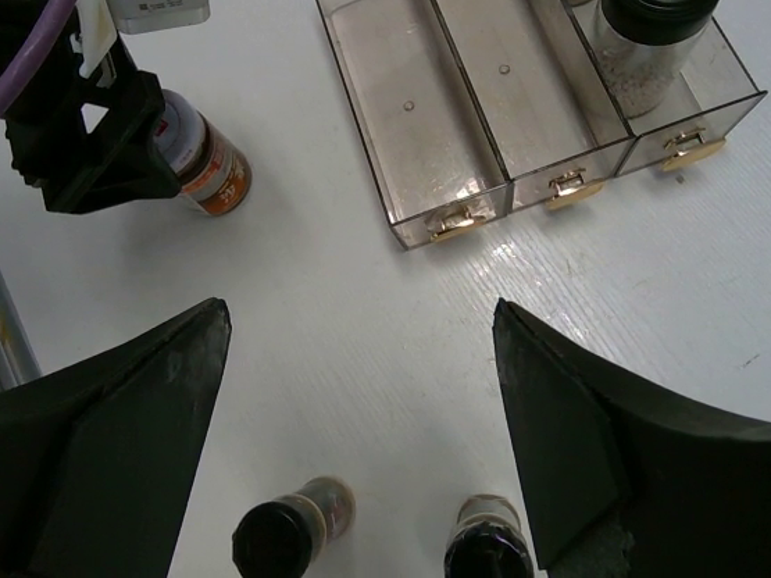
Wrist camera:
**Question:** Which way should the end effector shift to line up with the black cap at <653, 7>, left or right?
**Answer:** right

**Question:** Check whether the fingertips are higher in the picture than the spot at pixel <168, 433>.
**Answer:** yes

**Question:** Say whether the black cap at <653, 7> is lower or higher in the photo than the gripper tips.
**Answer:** higher

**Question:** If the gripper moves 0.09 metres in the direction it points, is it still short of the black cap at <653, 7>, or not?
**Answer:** yes

